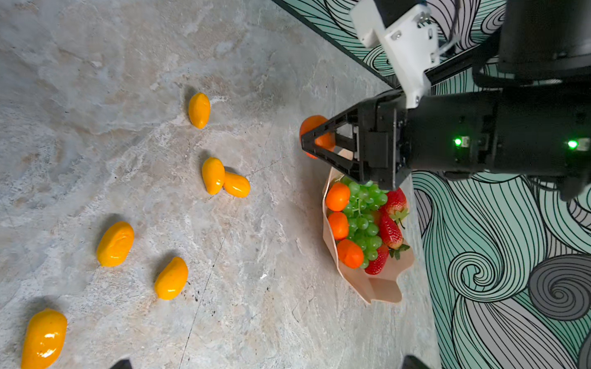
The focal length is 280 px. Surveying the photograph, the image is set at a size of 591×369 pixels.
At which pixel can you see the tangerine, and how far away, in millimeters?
(310, 127), 299 millimeters

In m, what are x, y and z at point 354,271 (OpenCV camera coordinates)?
(0.091, 0.131, 0.439)

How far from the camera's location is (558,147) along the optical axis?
186 millimetres

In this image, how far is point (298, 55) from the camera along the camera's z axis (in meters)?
0.50

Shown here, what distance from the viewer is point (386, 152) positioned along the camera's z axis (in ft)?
0.74

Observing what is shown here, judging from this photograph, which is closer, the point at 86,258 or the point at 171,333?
the point at 86,258

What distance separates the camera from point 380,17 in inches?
9.03

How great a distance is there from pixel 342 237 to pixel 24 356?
0.37 metres

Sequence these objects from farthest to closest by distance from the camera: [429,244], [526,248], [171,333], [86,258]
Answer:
[429,244], [526,248], [171,333], [86,258]

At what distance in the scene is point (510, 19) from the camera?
19.0 cm

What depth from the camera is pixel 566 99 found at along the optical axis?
0.618 feet

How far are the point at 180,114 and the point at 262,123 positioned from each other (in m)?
0.12

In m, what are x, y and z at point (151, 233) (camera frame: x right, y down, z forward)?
(-0.143, 0.046, 0.257)

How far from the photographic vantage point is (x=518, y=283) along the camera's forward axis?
65.6 cm

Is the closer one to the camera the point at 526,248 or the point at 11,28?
the point at 11,28

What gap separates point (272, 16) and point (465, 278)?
2.310 feet

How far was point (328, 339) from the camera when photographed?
1.325 feet

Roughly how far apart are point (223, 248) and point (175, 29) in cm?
25.0
